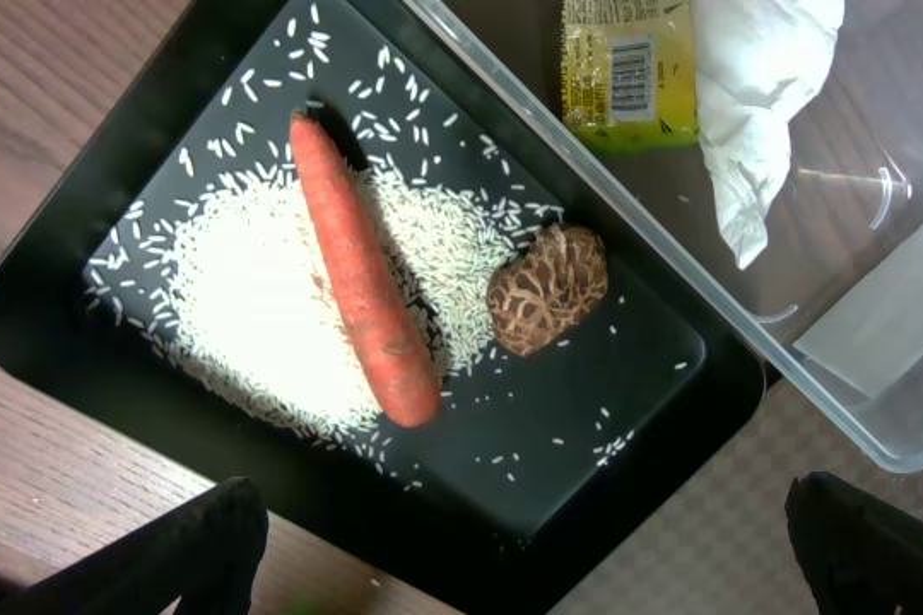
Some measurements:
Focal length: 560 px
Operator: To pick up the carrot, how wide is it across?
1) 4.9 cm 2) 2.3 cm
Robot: 2) 2.3 cm
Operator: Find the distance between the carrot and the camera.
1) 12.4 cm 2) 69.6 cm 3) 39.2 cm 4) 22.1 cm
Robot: 4) 22.1 cm
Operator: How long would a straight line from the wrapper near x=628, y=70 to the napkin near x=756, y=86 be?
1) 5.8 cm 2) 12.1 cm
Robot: 1) 5.8 cm
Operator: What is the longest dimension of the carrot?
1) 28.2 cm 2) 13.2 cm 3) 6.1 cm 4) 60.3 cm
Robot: 2) 13.2 cm
